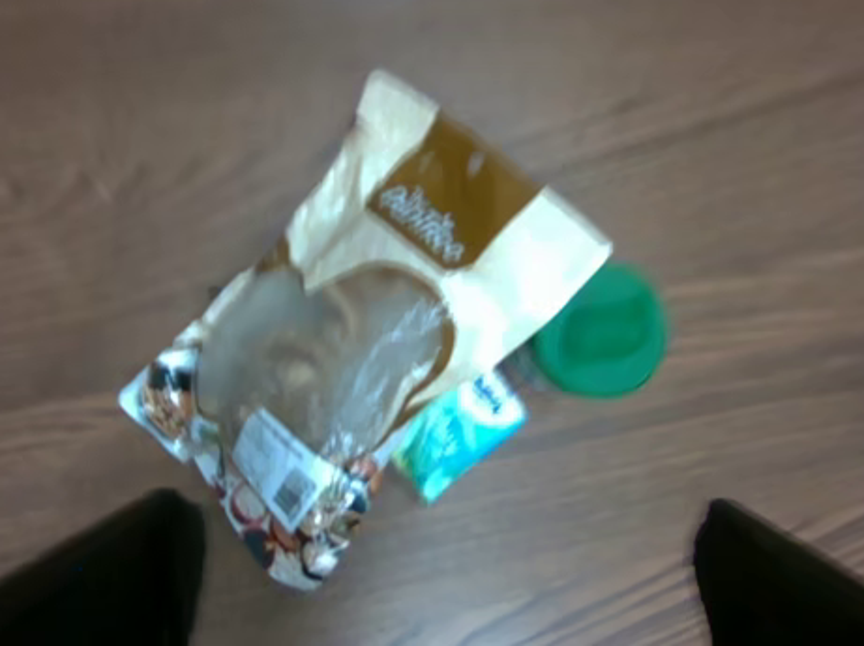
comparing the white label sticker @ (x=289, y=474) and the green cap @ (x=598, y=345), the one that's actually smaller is the white label sticker.
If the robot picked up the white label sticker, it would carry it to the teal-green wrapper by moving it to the right in the frame.
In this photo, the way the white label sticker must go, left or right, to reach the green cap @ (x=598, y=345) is right.
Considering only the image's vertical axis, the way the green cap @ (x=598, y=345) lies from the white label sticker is up.
